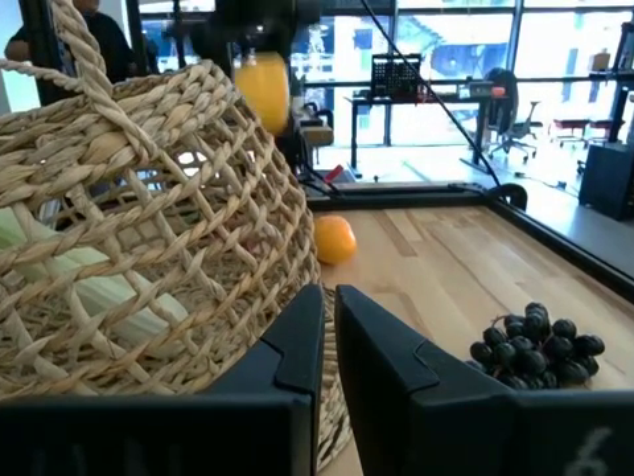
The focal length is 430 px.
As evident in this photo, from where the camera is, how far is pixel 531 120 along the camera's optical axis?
377.0 centimetres

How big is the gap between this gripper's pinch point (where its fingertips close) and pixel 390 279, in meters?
0.40

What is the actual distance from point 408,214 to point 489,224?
126 millimetres

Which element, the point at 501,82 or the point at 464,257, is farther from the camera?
the point at 501,82

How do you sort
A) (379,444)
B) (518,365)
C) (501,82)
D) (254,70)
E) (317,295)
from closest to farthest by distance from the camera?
1. (379,444)
2. (317,295)
3. (518,365)
4. (254,70)
5. (501,82)

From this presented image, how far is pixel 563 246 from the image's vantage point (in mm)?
564

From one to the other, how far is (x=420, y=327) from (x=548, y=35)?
4.13m

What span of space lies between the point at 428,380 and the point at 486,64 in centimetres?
420.2

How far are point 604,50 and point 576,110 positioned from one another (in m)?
0.52

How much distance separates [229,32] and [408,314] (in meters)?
0.35

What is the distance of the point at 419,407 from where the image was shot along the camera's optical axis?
0.06m

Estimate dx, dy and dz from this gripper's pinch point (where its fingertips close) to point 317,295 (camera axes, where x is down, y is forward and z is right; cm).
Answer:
(-0.6, -1.1, -0.6)

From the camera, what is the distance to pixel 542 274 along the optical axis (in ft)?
1.66

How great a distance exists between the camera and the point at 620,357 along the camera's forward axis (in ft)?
1.18

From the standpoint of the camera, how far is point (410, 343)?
0.244ft

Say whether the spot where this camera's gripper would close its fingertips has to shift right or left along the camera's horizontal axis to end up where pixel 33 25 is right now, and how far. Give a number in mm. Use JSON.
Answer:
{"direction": "left", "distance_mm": 432}

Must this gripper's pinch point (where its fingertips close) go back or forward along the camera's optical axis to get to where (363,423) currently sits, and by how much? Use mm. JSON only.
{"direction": "back", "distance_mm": 28}

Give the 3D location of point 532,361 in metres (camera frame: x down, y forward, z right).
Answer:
(0.089, 0.315, 0.156)

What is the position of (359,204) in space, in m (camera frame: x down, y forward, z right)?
(-0.059, 0.762, 0.075)

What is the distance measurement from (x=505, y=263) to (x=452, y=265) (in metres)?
0.07

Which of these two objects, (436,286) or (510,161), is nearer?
(436,286)

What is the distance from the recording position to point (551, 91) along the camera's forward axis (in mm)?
3716

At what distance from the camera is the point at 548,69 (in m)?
3.71

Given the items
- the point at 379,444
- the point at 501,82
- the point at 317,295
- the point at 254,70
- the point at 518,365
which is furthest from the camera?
the point at 501,82

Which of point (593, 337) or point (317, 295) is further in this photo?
point (593, 337)

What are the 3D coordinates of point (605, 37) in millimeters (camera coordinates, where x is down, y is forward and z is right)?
(-1658, 3637, 2388)

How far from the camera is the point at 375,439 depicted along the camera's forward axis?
0.244 ft
